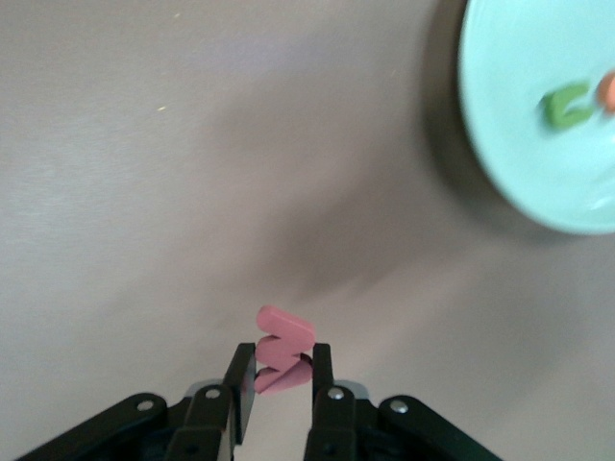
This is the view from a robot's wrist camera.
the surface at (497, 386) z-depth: 0.269 m.
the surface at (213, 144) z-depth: 0.194 m.
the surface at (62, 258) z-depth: 0.195 m.
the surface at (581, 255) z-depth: 0.252 m.
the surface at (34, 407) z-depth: 0.214 m.
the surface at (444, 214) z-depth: 0.226 m.
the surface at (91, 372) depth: 0.214 m.
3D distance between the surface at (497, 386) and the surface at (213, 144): 0.256 m.
